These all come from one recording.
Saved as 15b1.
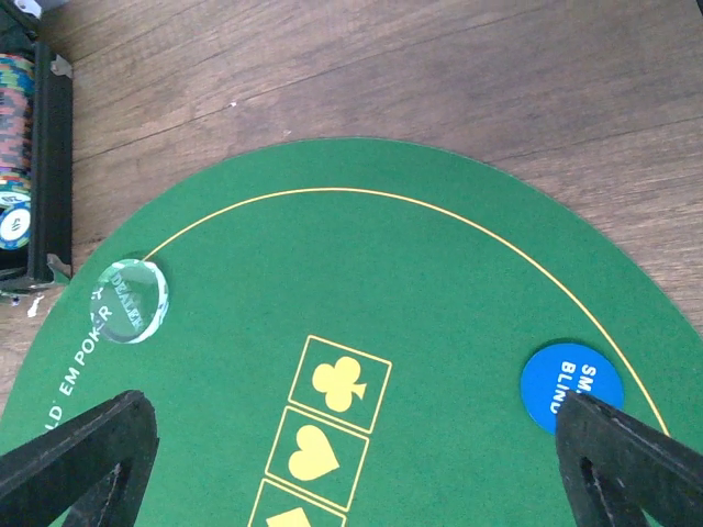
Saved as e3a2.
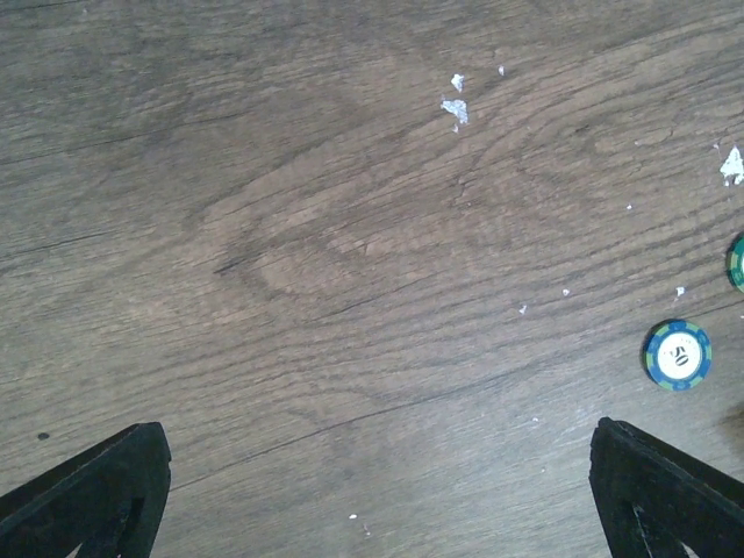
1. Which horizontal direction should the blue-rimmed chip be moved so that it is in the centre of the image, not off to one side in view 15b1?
Right
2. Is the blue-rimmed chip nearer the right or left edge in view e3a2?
Right
